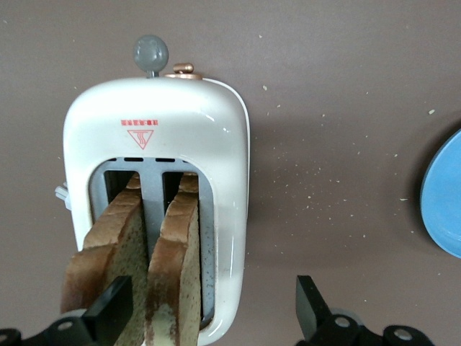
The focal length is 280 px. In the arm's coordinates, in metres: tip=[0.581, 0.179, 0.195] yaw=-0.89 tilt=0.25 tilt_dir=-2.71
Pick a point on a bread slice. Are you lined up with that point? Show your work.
Bread slice: at (173, 300)
Where the gripper would land: (221, 244)
Error right in the picture ≈ -0.017 m
Error up in the picture ≈ 0.009 m, after correcting for the viewing angle (in raw pixels, the point is below the landing spot)
Picture right, in the arm's axes = (cos(yaw), sin(yaw)) = (cos(-0.89), sin(-0.89)) = (0.629, -0.777)
Picture up, in the arm's axes = (-sin(yaw), cos(yaw)) = (0.777, 0.629)
Move = error right × picture right + error up × picture up = -0.017 × (0.629, -0.777) + 0.009 × (0.777, 0.629) = (-0.004, 0.019) m
Target = tip + move = (0.581, 0.179) + (-0.004, 0.019) = (0.577, 0.198) m
Distance to move = √((-0.004)² + 0.019²) = 0.019 m
Lined up (within 0.02 m)? 0.019 < 0.02, so yes
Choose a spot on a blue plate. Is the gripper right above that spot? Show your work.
Blue plate: at (441, 191)
Where the gripper would land: (221, 244)
Error right in the picture ≈ 0.256 m
Error up in the picture ≈ -0.021 m, after correcting for the viewing angle (in raw pixels, the point is above the landing spot)
Picture right, in the arm's axes = (cos(yaw), sin(yaw)) = (cos(-0.89), sin(-0.89)) = (0.629, -0.777)
Picture up, in the arm's axes = (-sin(yaw), cos(yaw)) = (0.777, 0.629)
Move = error right × picture right + error up × picture up = 0.256 × (0.629, -0.777) + (-0.021) × (0.777, 0.629) = (0.145, -0.212) m
Target = tip + move = (0.581, 0.179) + (0.145, -0.212) = (0.726, -0.033) m
Distance to move = √(0.145² + (-0.212)²) = 0.257 m
Lined up (within 0.02 m)? 0.257 ≥ 0.02, so no
